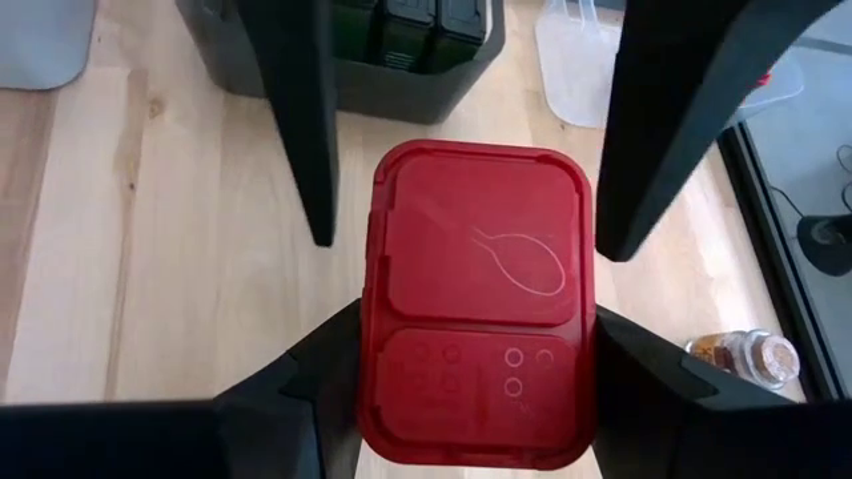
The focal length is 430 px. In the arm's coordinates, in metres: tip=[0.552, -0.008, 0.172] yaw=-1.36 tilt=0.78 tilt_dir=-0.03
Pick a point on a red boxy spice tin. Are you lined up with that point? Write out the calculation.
Red boxy spice tin: pixel (481, 306)
Going straight down, the gripper lands at: (469, 314)
Offset right in the picture ≈ -0.006 m, ignoring height (the point only appears right of the landing spot because of the viewpoint)
Offset up in the picture ≈ -0.004 m
Picture right, in the arm's axes = (cos(yaw), sin(yaw)) = (cos(-1.36), sin(-1.36)) = (0.209, -0.978)
Picture up, in the arm's axes = (-sin(yaw), cos(yaw)) = (0.978, 0.209)
Move = offset right * picture right + offset up * picture up = -0.006 * (0.209, -0.978) + (-0.004) * (0.978, 0.209) = (-0.005, 0.005) m
Goal = tip + move = (0.552, -0.008) + (-0.005, 0.005) = (0.547, -0.003) m
Distance to move = sqrt((-0.005)^2 + 0.005^2) = 0.007 m
Lined up (within 0.02 m)? 0.007 < 0.02, so yes
